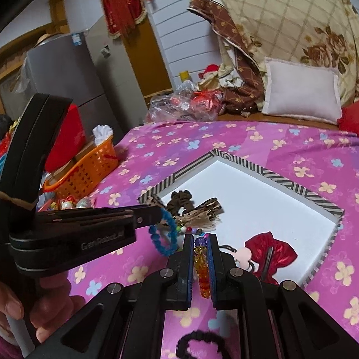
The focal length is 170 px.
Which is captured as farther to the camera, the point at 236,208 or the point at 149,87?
the point at 149,87

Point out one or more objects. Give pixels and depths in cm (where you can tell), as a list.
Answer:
- hair tie (229, 250)
- black scrunchie (200, 342): 13.8 cm
- orange basket (90, 168): 53.9 cm
- red bow (272, 248): 18.7 cm
- tray (278, 177): 27.7 cm
- leopard bow (196, 210): 28.6 cm

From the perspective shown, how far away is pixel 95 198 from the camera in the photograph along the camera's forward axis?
475 mm

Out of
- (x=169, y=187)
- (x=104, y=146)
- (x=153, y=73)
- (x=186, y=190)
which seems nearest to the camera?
(x=186, y=190)

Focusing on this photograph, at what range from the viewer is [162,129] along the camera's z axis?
796mm

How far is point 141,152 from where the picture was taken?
643 millimetres

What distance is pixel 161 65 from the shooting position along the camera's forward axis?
1089 millimetres

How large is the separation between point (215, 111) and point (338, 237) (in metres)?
0.766

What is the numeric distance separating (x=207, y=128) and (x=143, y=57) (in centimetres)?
99.9

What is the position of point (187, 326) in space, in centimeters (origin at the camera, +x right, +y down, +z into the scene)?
(0.5, 19.1, 16.2)

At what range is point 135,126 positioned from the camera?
1.689 meters

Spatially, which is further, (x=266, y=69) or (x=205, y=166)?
(x=266, y=69)

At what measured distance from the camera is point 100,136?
56.9 cm

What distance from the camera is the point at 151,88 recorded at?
4.169 feet

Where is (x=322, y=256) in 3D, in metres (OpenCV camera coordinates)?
(0.184, 0.097, 0.146)

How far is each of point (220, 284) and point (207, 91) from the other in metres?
0.984

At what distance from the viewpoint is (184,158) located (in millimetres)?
503

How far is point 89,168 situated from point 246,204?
509 millimetres
